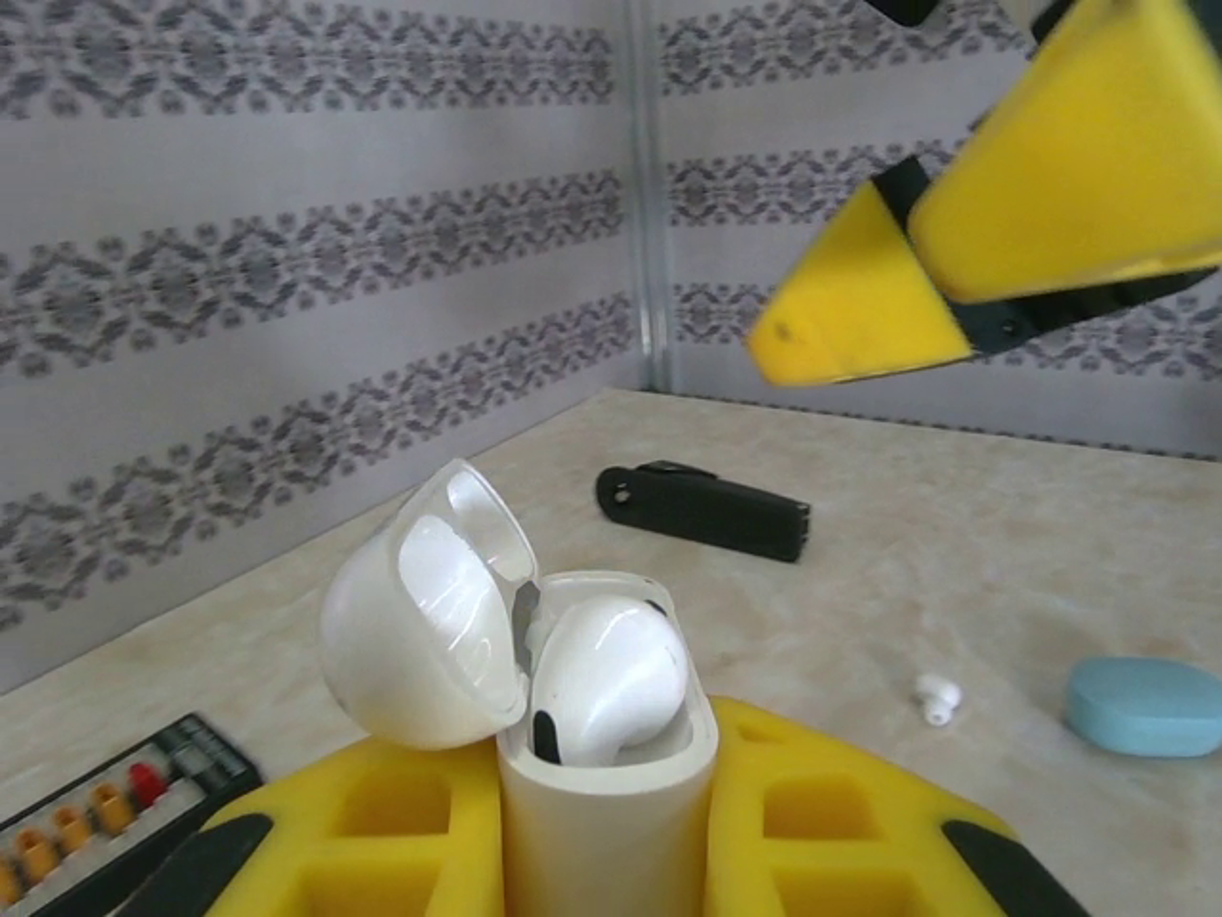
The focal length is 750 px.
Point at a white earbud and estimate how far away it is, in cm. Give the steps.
Pixel: (608, 686)
Endpoints: (533, 681), (686, 681)
Apparent size = 686 - 533 = 153 px
True size: about 1.5 cm
Depth = focal length * true size / apparent size = 750 * 1.5 / 153 = 7.4 cm
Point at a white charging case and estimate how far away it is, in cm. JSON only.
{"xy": [430, 612], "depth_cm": 6.8}
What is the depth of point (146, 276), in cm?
46.1
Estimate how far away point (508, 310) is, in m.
0.723
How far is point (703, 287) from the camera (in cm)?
85.5
